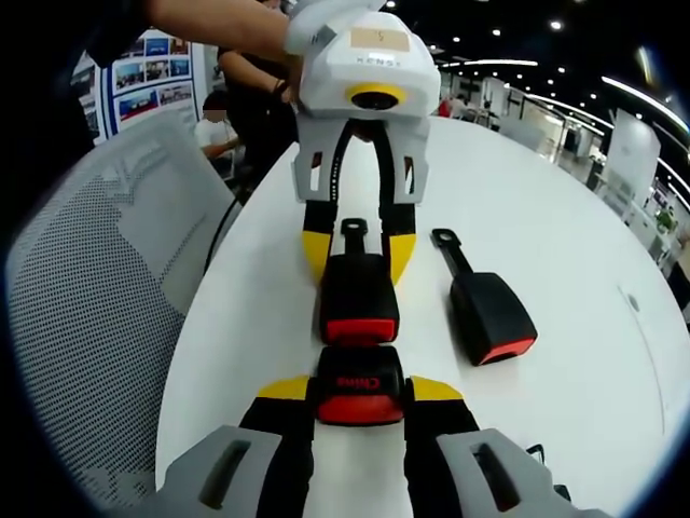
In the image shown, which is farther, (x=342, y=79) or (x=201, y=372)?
(x=201, y=372)

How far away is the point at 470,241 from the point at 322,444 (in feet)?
0.820

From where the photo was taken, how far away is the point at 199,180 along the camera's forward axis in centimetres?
24.4

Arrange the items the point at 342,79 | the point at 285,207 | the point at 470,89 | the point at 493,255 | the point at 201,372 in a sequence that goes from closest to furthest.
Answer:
the point at 342,79, the point at 201,372, the point at 493,255, the point at 285,207, the point at 470,89

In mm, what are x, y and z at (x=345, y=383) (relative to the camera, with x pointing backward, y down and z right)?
(-112, 63, -4)

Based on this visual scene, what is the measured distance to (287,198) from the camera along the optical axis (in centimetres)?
32.3

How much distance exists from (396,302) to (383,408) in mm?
72

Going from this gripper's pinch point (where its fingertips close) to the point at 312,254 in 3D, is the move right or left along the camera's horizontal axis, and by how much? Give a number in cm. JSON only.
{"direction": "left", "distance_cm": 3.6}

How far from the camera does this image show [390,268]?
0.183m

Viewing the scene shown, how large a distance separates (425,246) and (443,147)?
19.53 inches

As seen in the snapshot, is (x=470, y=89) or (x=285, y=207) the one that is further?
(x=470, y=89)

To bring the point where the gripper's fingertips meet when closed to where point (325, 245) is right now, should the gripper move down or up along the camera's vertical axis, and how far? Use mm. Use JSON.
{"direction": "up", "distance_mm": 78}

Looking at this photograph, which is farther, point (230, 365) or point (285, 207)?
point (285, 207)

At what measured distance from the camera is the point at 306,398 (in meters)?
0.081

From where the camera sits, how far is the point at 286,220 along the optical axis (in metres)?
0.276

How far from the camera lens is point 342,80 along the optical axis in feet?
0.258

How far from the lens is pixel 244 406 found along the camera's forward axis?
0.121m

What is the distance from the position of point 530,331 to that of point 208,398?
0.776 feet

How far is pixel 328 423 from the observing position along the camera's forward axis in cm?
11.2

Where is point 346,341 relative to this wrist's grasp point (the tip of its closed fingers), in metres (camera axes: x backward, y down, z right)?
(-0.021, -0.012, -0.009)

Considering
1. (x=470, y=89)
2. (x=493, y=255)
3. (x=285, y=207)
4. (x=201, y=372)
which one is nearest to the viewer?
(x=201, y=372)

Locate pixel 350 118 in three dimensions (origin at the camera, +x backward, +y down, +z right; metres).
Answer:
(-0.136, -0.104, -0.002)

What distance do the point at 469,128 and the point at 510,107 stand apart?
16.121 ft

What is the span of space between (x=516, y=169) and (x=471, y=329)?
0.629 meters

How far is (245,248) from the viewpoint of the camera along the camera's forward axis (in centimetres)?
23.8

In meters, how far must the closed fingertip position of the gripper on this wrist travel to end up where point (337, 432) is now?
0.043

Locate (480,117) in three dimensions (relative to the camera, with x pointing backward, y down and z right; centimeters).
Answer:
(-351.3, -316.3, 266.9)
